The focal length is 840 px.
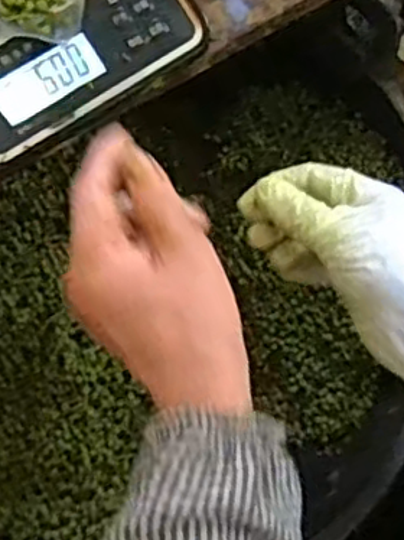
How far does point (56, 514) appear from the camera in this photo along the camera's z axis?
599mm

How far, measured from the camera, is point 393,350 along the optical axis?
0.39 m

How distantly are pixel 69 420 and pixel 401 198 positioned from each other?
0.32 metres

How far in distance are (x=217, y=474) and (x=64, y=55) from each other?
24.2 cm

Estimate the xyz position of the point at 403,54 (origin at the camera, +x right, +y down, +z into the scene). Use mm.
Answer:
(155, -165, 621)

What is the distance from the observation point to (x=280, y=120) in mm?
654

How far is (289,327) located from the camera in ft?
2.07

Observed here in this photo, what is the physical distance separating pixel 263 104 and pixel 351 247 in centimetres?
29.5

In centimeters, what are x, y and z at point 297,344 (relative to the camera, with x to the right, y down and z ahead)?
(7.1, 5.3, 62.8)

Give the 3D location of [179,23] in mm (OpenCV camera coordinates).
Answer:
(-13, -140, 464)

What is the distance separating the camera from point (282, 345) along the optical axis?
634 millimetres

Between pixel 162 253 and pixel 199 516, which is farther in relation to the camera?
pixel 162 253

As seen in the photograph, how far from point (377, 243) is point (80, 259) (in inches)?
5.46

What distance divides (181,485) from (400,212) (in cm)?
17.3

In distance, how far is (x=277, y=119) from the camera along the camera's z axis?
2.150 feet

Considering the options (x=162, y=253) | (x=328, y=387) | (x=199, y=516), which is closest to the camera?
(x=199, y=516)

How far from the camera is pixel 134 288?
35.4 centimetres

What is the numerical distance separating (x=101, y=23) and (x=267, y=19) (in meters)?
0.10

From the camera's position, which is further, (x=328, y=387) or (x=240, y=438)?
(x=328, y=387)

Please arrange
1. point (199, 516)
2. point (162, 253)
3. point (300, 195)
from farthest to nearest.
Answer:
point (300, 195) > point (162, 253) > point (199, 516)

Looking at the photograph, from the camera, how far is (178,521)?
32.8cm

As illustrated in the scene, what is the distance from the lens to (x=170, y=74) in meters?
0.47
